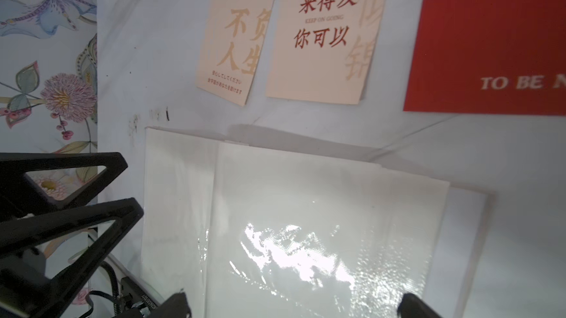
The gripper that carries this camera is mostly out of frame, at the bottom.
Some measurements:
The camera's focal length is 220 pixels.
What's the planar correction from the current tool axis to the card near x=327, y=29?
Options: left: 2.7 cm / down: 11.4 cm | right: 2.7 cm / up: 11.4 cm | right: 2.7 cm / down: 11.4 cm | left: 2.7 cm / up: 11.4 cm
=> right: 2.7 cm / up: 11.4 cm
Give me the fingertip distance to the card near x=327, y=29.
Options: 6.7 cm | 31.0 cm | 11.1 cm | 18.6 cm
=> 18.6 cm
